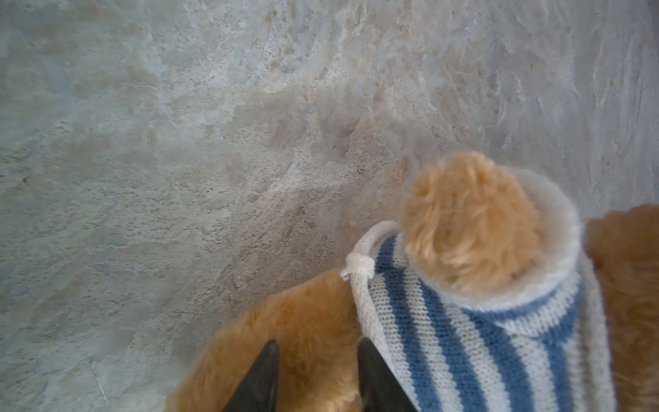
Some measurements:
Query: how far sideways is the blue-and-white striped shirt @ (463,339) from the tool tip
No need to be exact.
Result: Right 6cm.
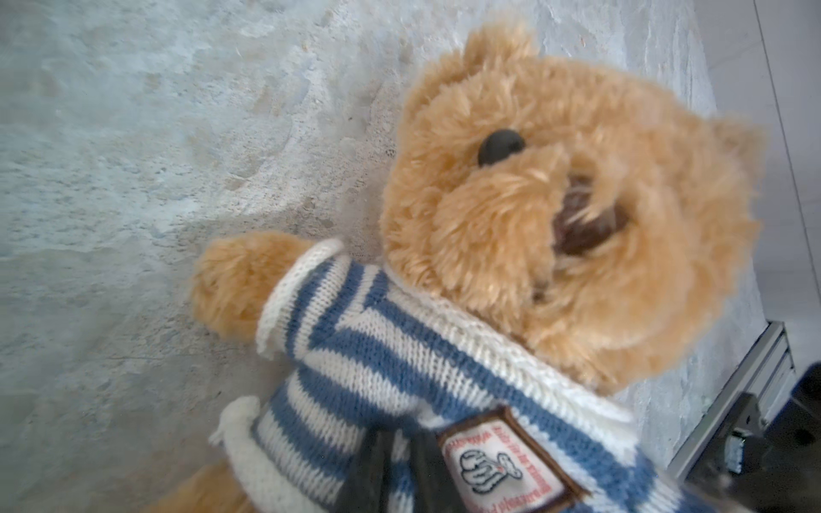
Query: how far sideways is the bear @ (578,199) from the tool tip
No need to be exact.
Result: Right 5cm.
